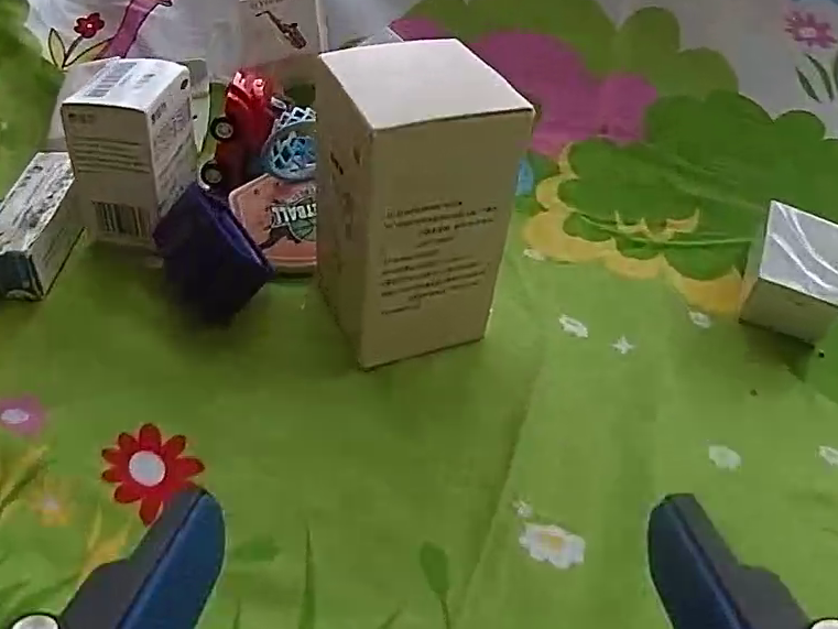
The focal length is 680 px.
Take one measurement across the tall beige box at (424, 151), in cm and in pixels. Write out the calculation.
True size ≈ 10.6 cm
Endpoints: (423, 41), (427, 352)
Apparent size = √((427 - 423)² + (352 - 41)²) = 311 px
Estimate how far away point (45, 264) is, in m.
0.242
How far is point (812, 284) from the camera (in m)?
0.241
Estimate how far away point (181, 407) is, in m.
0.218
